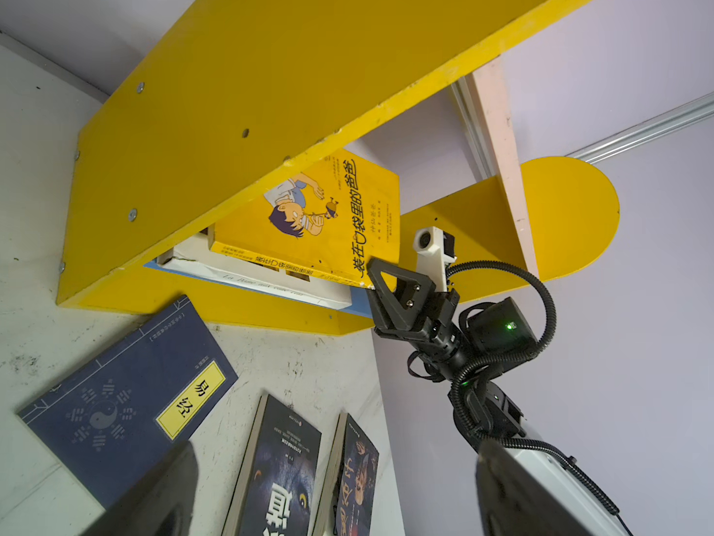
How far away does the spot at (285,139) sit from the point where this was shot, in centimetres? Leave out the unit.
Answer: 18.3
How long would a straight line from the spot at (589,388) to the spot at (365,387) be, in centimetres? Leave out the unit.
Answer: 46.4
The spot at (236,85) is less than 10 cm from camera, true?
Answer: Nope
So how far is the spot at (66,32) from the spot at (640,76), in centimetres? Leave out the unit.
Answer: 85.4
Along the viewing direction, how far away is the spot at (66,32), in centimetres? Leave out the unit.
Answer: 36.7
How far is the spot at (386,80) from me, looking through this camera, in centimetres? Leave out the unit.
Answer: 15.5
